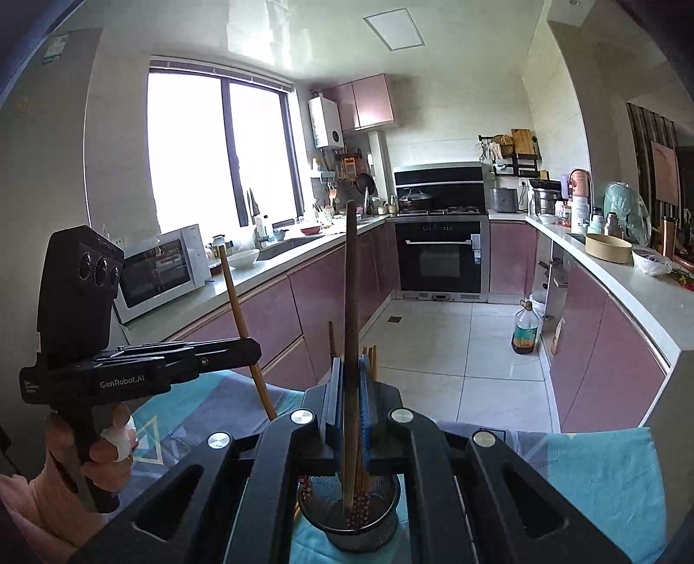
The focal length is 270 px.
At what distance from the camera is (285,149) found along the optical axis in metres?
1.943

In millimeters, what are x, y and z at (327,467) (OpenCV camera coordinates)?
(-6, 44, 61)

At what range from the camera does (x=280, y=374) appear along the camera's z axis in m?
1.038

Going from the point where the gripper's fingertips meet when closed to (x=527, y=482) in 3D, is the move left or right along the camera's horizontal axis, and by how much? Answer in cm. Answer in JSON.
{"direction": "right", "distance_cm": 4.1}

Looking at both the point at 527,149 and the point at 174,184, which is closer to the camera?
the point at 174,184

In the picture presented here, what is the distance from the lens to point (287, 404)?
38.5 centimetres

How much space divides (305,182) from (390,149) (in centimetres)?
93.7

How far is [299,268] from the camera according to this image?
1.153 meters

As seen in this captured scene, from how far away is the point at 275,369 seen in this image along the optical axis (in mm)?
1008

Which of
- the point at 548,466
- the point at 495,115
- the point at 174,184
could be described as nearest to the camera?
the point at 548,466

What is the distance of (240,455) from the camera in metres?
0.061

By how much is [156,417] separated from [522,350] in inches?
66.82

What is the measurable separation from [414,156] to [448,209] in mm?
660

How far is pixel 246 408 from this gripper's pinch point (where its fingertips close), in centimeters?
34.2

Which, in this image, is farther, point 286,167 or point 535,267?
point 286,167

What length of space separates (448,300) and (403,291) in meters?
0.408

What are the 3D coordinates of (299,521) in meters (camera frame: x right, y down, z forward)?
(-0.054, 0.237, 0.209)

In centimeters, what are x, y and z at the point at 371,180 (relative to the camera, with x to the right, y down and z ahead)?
(22.3, -119.8, 246.1)

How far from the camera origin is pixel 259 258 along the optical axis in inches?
52.86

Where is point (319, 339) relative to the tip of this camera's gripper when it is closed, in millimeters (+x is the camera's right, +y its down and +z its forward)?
(-151, 157, 1172)

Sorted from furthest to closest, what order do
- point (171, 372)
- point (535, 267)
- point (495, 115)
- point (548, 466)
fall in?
point (495, 115) → point (535, 267) → point (548, 466) → point (171, 372)

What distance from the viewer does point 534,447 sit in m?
0.230

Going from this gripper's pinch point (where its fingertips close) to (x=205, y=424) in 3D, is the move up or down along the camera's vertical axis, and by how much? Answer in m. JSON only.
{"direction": "down", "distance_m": 0.166}

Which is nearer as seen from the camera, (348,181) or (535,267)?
(535,267)

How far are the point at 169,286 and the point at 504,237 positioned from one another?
81.52 inches

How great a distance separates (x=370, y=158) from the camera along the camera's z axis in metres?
2.380

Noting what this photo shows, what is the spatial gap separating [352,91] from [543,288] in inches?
90.87
